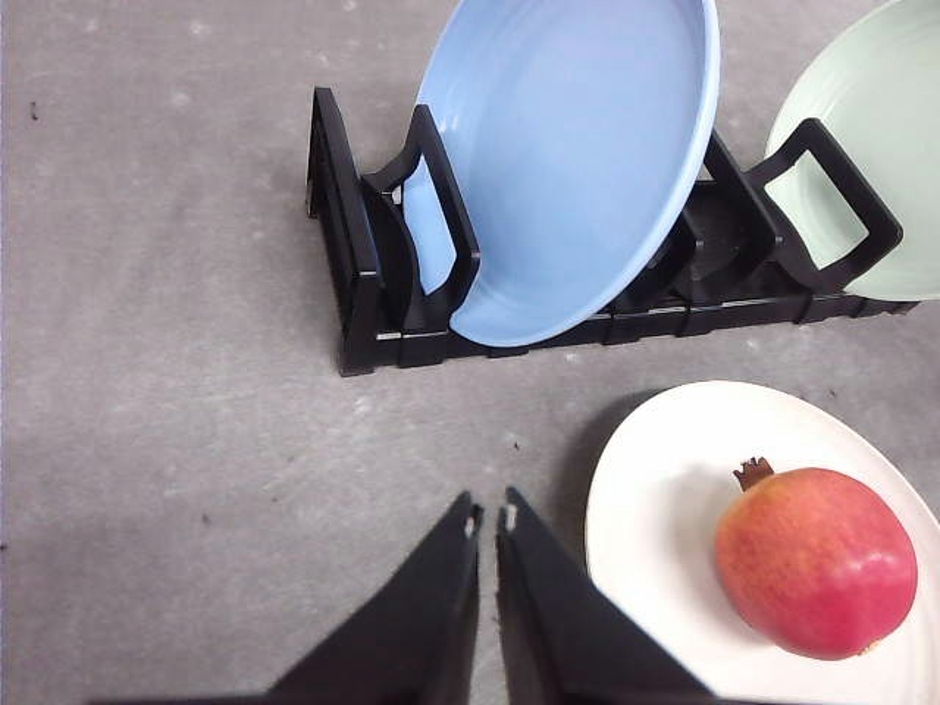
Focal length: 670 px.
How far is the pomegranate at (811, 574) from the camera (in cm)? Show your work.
Real size: about 7.6 cm
Endpoints: (787, 650), (844, 475)
Size in the image = sqrt((844 - 787)^2 + (650 - 475)^2) = 184 px
Depth = focal length * real size / size in the image = 670 * 7.6 / 184 = 27.7 cm
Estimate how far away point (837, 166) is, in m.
0.429
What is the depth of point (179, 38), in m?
0.448
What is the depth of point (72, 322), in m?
0.317
